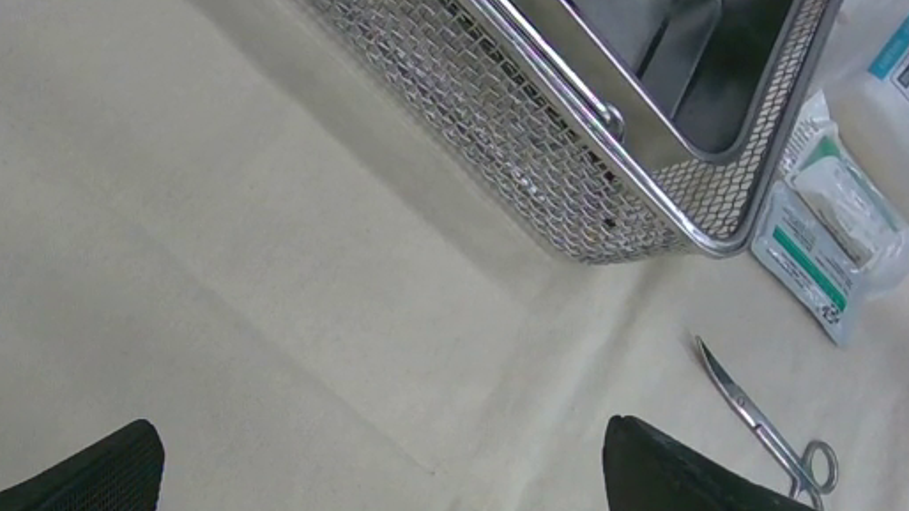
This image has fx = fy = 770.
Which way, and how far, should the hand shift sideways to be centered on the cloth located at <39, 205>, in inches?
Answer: 4.0 in to the left
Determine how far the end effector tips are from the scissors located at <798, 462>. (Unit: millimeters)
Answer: Around 329 mm
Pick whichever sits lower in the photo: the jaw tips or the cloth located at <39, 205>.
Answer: The jaw tips
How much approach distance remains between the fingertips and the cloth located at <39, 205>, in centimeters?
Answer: Around 9.1 cm
